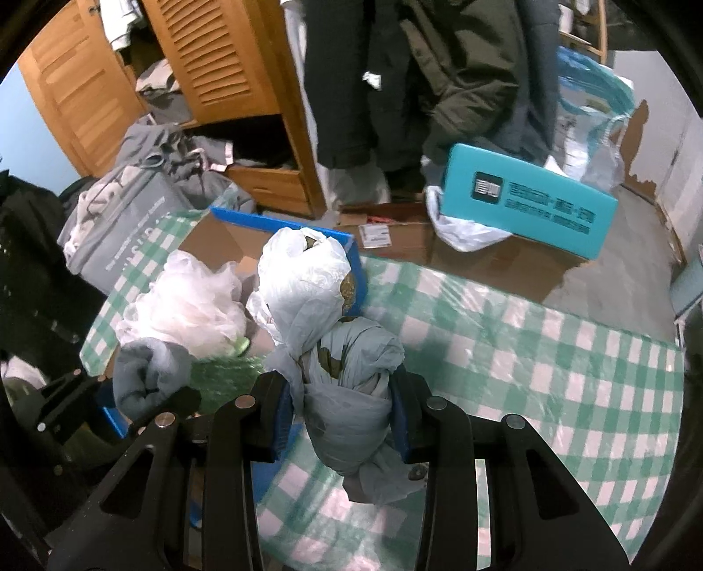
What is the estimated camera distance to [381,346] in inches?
3.53

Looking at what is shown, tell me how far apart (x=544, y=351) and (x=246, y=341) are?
359 mm

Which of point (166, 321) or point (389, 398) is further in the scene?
point (166, 321)

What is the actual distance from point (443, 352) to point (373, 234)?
18.47 inches

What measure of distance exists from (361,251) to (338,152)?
0.310 meters

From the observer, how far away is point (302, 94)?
51.7 centimetres

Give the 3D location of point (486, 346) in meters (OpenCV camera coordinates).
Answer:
(0.169, 0.073, 0.277)

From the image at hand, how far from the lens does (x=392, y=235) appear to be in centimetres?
69.5

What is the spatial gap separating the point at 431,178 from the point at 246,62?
538mm

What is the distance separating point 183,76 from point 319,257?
915 millimetres

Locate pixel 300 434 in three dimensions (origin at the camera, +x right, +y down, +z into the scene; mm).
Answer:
(-43, 164, 262)

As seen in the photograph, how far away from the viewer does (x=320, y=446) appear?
0.320 feet

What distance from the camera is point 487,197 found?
396 mm

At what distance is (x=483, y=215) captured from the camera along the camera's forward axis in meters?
0.418

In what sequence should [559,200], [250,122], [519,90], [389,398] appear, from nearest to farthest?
[389,398] → [519,90] → [559,200] → [250,122]

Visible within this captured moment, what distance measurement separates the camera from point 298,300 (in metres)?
0.099

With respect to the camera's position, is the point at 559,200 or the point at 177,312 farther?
the point at 559,200

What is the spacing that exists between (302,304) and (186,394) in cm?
10.1

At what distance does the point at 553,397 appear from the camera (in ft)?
0.752

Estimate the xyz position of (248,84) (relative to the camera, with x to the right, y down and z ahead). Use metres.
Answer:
(-0.240, -0.521, 0.535)

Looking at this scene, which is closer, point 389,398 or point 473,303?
point 389,398

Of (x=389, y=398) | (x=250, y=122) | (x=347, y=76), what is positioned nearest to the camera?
(x=389, y=398)

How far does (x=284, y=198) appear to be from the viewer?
35.19 inches
